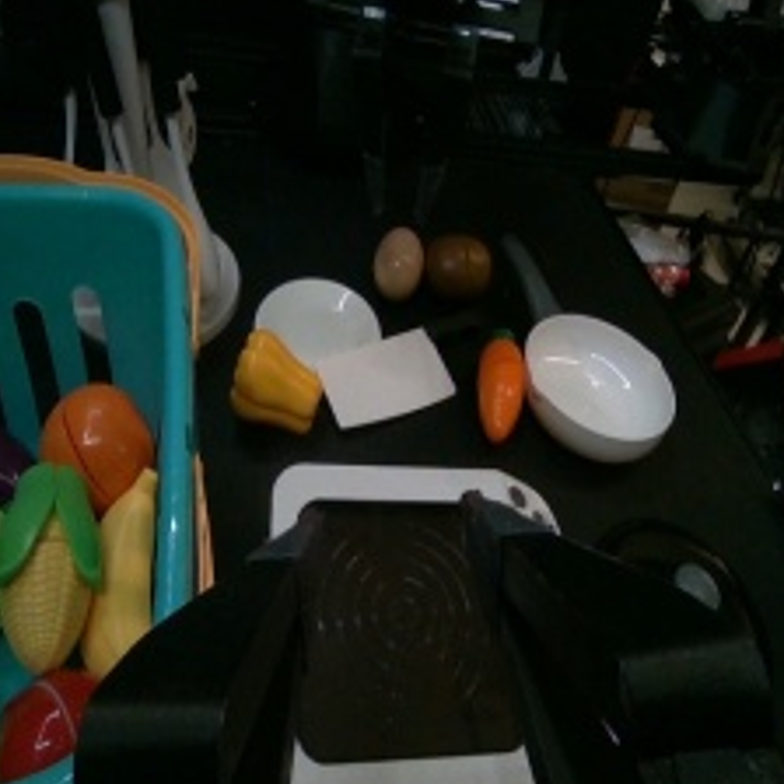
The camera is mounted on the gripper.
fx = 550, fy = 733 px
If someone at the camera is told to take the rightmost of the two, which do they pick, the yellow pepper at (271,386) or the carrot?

the carrot

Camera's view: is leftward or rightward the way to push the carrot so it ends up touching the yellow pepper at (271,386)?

leftward

